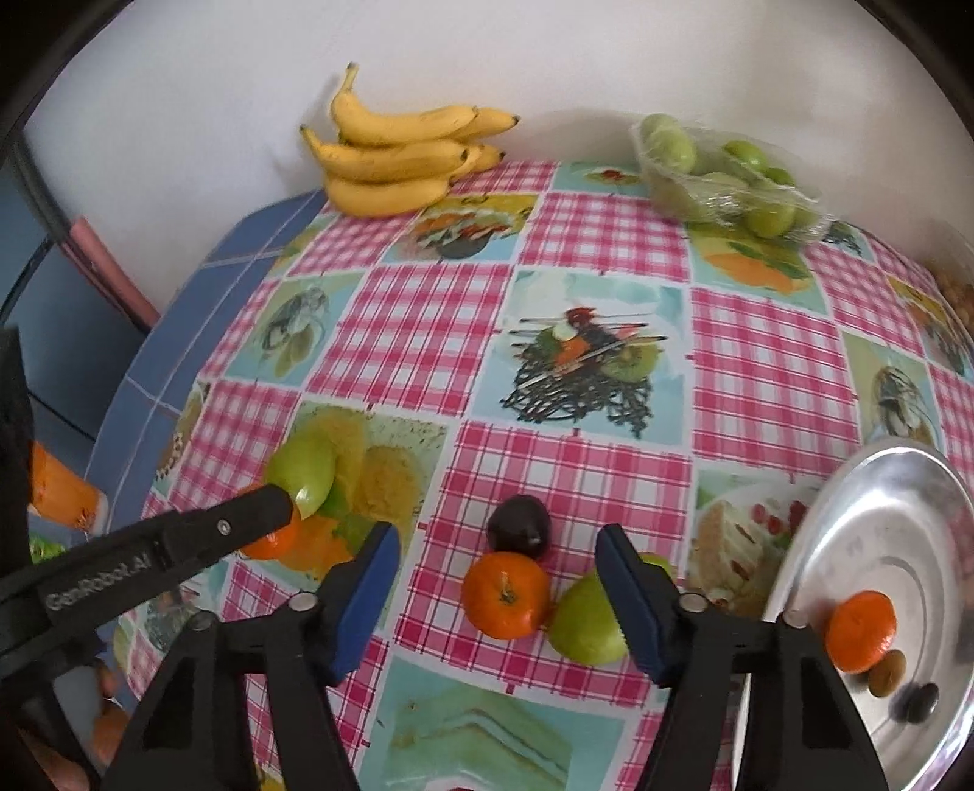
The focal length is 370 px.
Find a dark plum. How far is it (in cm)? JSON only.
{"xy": [519, 526], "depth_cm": 15.0}
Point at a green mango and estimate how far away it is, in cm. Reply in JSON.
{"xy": [585, 620], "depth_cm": 11.9}
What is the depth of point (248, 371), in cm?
26.3
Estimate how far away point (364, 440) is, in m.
0.208
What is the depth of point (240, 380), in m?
0.260
